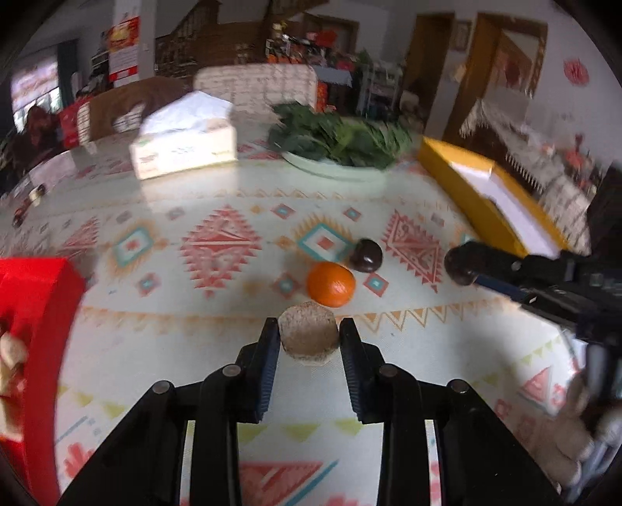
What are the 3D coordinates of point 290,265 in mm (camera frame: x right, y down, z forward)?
(-16, 3, 190)

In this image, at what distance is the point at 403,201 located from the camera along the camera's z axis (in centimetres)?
27.8

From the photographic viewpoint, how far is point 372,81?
282.7 cm

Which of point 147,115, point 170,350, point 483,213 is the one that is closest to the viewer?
point 170,350

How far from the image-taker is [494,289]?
0.136 m

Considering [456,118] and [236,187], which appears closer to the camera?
[236,187]

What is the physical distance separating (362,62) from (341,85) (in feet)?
4.172

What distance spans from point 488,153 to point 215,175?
165.6 cm

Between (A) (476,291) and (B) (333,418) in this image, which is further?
(A) (476,291)

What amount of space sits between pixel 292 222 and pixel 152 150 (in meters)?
0.207

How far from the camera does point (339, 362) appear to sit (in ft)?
0.467

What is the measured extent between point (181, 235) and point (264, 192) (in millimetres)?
103

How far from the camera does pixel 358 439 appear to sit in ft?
0.360

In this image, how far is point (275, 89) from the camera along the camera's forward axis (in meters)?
0.633

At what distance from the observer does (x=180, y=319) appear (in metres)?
0.147

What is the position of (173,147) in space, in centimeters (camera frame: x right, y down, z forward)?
(-17.1, -14.4, 23.9)

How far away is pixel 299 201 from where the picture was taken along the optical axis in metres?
0.248
